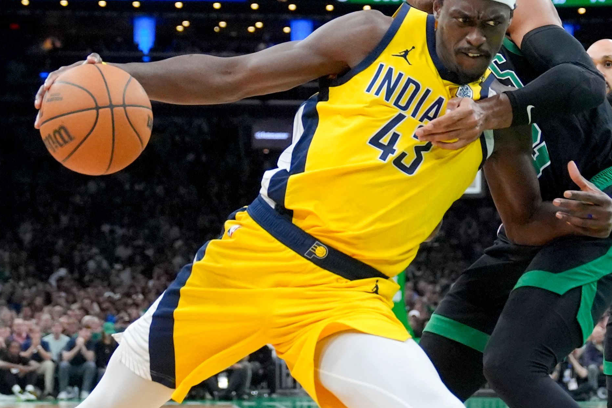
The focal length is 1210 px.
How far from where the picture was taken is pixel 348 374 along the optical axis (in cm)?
283

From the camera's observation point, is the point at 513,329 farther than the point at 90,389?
No

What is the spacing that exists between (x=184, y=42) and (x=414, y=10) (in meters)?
32.3

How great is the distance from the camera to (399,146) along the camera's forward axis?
3.04 metres

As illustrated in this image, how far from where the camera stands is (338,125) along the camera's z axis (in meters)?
3.12

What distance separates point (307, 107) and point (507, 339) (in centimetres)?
85

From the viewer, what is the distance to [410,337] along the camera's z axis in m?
2.94

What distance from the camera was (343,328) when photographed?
289cm

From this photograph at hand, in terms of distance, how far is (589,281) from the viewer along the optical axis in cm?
349

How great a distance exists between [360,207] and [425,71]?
385mm

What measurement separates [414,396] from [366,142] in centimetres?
69

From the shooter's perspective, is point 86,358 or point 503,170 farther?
point 86,358

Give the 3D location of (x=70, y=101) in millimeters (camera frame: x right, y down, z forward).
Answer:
(-585, -254, 3099)

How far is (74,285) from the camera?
88.3ft

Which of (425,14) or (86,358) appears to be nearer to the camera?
(425,14)

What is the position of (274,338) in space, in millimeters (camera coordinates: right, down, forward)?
(-78, 335, 3005)

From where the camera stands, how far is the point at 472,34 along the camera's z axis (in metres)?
2.99

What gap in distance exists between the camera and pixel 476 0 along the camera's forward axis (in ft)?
9.72

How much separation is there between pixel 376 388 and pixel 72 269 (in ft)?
86.6

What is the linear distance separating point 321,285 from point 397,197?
0.30 metres

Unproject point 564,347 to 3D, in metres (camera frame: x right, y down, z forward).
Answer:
(0.74, 0.41, 3.38)
